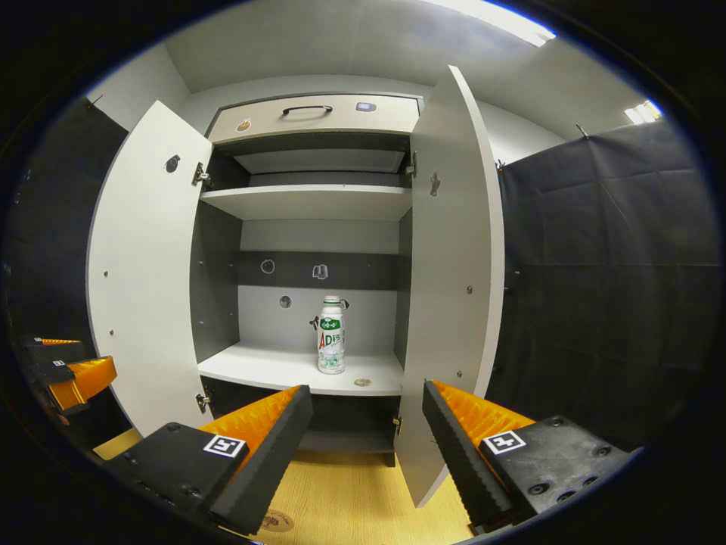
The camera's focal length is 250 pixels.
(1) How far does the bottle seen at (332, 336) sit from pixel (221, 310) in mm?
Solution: approx. 335 mm
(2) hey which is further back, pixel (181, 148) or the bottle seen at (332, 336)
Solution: the bottle seen at (332, 336)
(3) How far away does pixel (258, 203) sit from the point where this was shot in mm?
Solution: approx. 536 mm
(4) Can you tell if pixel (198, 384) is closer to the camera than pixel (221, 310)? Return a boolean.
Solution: true
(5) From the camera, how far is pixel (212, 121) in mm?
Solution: approx. 410 mm
